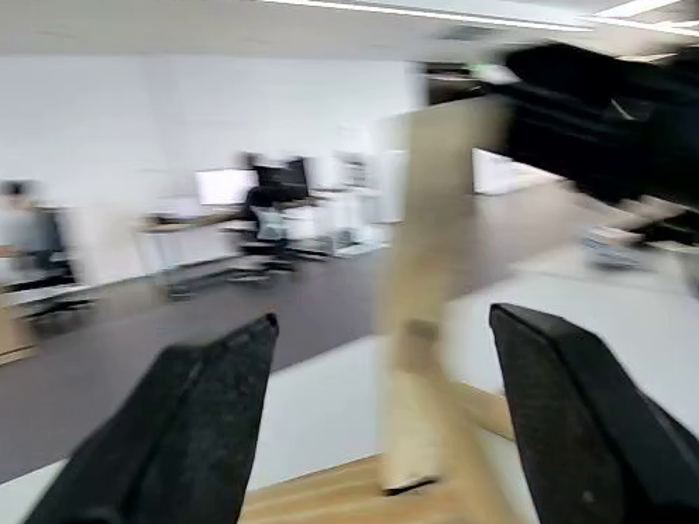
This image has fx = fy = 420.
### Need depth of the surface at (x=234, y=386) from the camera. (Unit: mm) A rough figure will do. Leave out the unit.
75

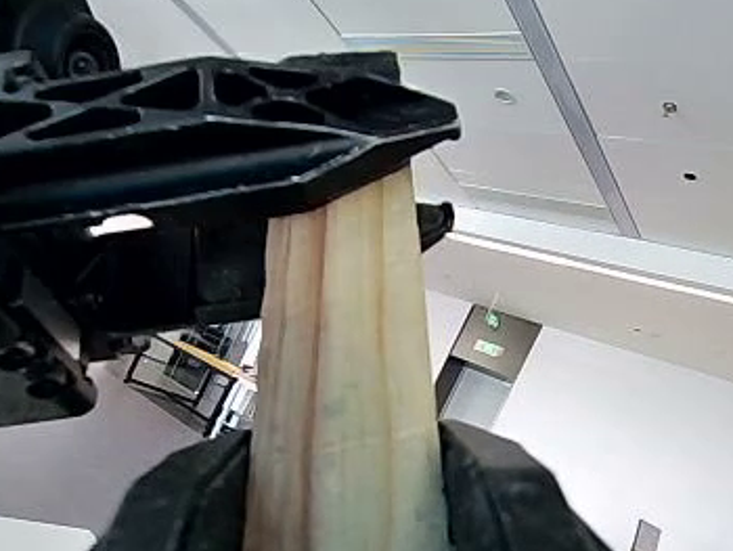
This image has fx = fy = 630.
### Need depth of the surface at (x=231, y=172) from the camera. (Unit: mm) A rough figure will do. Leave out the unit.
107

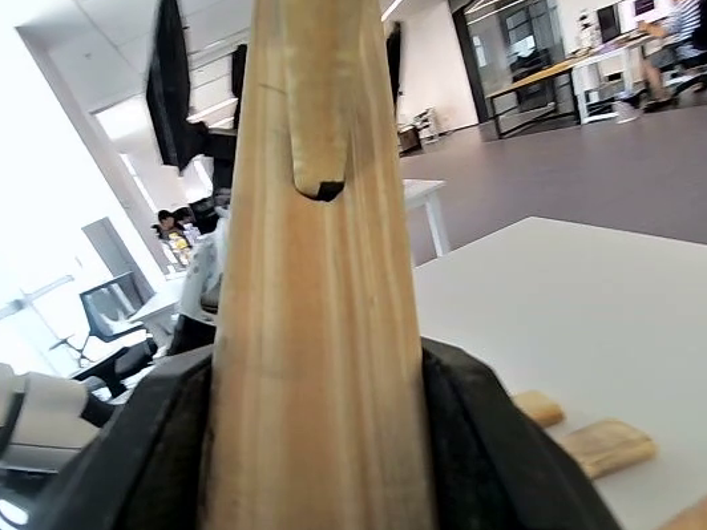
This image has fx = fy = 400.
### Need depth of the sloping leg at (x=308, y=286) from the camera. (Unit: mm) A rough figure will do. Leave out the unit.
81

